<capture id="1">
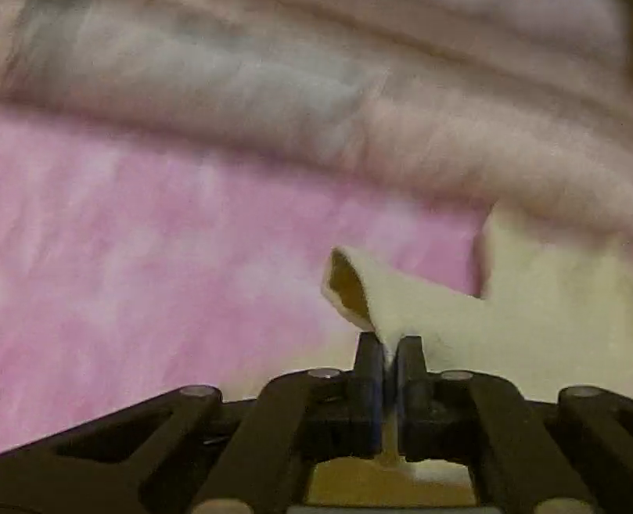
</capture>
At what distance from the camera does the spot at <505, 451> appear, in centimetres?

7.4 centimeters

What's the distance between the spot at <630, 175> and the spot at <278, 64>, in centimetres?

28.4 centimeters

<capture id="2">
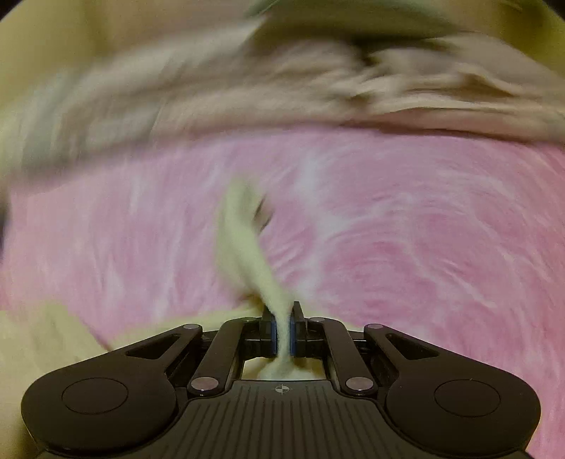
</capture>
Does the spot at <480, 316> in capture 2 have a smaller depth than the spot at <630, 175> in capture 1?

Yes

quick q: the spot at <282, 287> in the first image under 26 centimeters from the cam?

No

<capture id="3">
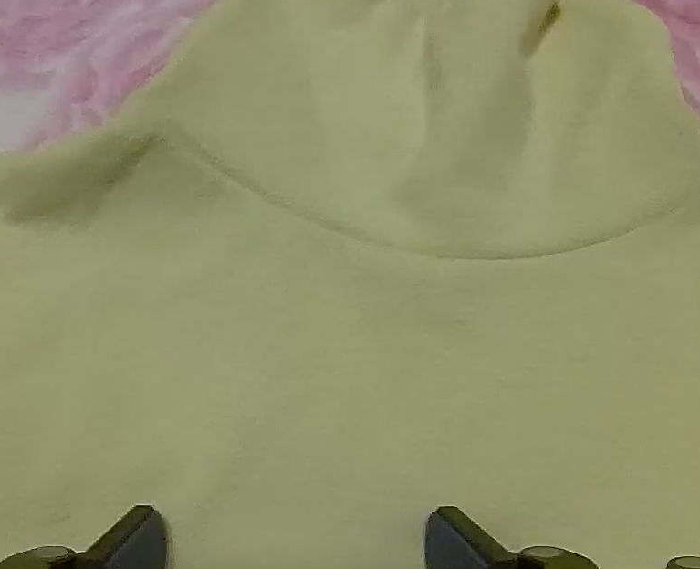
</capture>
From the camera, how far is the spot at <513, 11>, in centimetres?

18.7 centimeters

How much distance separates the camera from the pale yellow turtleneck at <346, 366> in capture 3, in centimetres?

15.7 centimeters

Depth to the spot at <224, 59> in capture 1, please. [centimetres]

35.4 centimeters

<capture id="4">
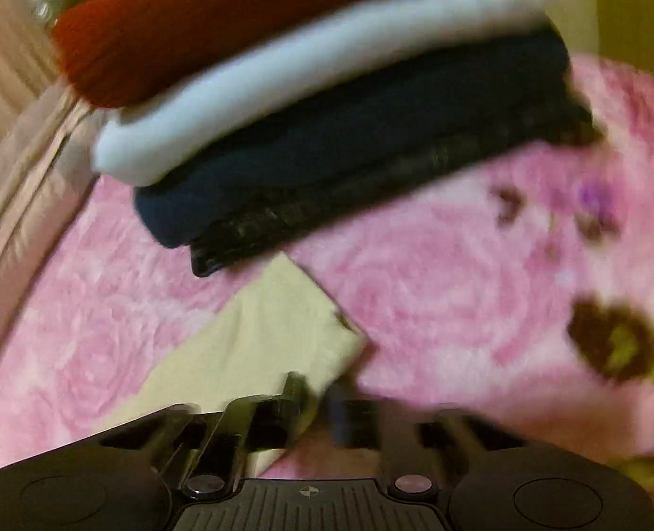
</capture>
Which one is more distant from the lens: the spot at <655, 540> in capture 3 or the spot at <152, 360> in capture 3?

The spot at <152, 360> in capture 3

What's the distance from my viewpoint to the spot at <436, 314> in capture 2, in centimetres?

18.2 centimeters

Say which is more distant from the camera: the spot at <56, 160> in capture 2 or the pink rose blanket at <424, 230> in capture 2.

The spot at <56, 160> in capture 2

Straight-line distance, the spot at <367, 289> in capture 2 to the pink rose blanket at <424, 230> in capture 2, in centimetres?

9.4 centimeters

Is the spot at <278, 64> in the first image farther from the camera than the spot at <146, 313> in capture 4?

Yes

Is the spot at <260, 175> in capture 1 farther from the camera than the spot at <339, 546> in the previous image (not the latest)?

Yes

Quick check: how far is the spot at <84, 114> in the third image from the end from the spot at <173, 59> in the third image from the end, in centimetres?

23.8 centimeters

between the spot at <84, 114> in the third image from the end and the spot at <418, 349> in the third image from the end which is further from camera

The spot at <84, 114> in the third image from the end

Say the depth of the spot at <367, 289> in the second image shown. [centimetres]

20.9 centimeters

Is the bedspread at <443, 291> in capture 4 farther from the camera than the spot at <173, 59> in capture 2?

No

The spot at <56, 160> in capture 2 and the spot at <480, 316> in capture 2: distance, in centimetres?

79.8 centimeters

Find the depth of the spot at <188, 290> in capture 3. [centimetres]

16.7 centimeters

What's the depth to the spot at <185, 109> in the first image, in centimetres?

36.1 centimeters

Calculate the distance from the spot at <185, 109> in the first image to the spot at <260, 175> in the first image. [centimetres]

6.8 centimeters

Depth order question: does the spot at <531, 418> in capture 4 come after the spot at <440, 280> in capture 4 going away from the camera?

No

